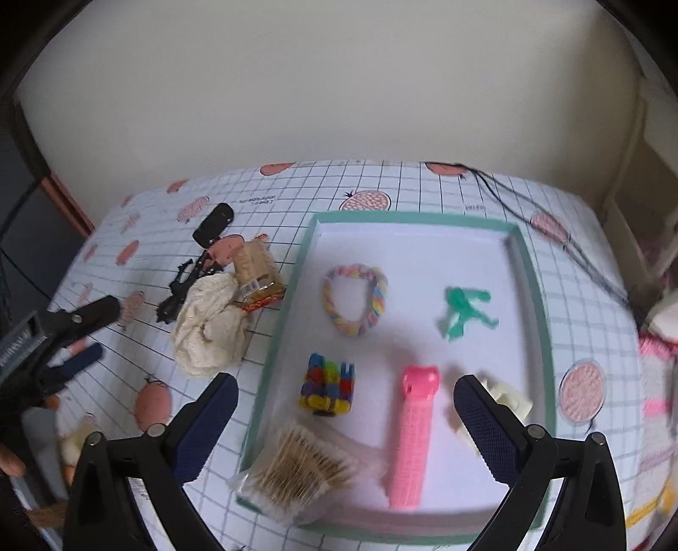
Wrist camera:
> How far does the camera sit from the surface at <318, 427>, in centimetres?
Its depth is about 18.8cm.
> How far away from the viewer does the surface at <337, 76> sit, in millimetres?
I'd say 300mm.
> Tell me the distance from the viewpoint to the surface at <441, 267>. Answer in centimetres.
Estimated at 24.9cm.
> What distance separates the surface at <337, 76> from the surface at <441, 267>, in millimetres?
It comes to 339mm.
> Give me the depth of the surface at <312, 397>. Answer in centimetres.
Estimated at 16.9cm.
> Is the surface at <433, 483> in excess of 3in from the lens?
yes
